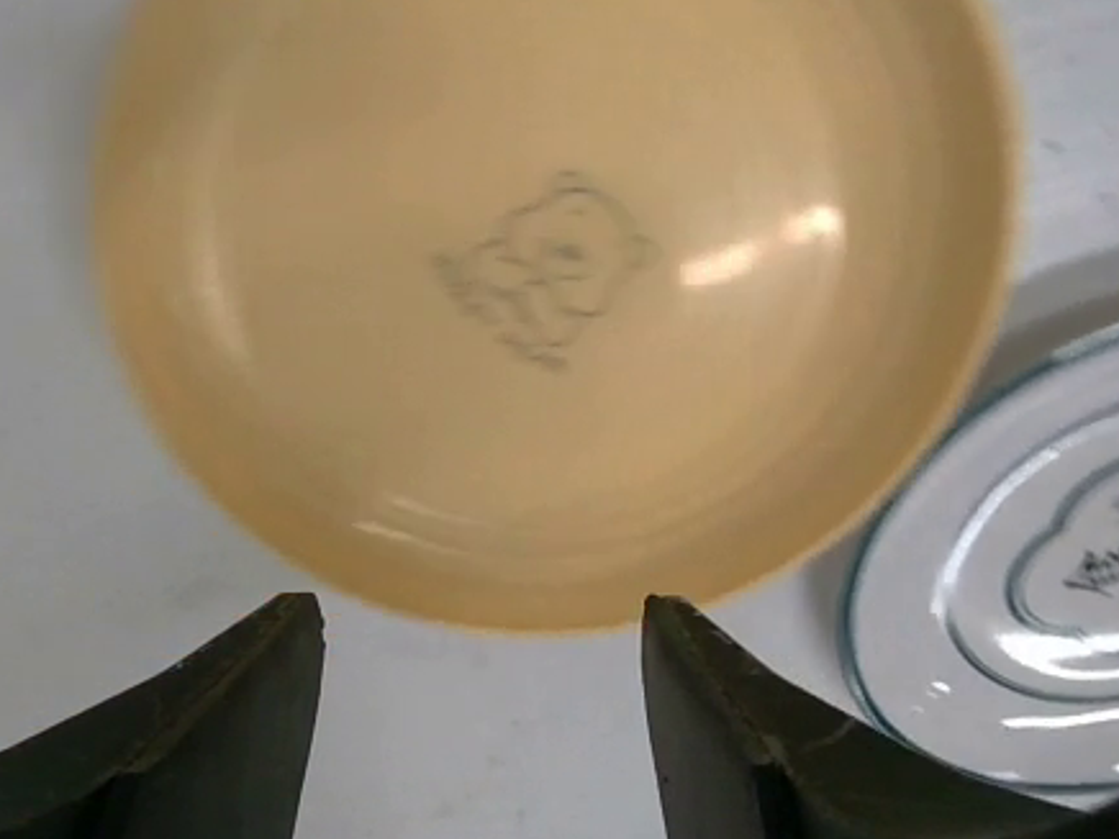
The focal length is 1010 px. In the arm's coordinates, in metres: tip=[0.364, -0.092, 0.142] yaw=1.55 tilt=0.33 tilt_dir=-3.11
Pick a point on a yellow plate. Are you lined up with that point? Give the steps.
Yellow plate: at (558, 237)
Going straight down, the gripper lands at: (496, 327)
Gap right in the image ≈ 0.015 m
Gap up in the image ≈ 0.022 m
Image right, in the arm's axes = (cos(yaw), sin(yaw)) = (cos(1.55), sin(1.55)) = (0.021, 1.000)
Image up, in the arm's axes = (-sin(yaw), cos(yaw)) = (-1.000, 0.021)
Move = gap right * image right + gap up * image up = 0.015 * (0.021, 1.000) + 0.022 * (-1.000, 0.021) = (-0.022, 0.015) m
Target = tip + move = (0.364, -0.092) + (-0.022, 0.015) = (0.342, -0.077) m
Length of the move = sqrt((-0.022)^2 + 0.015^2) = 0.027 m
Lined up (within 0.02 m)? 0.027 >= 0.02, so no
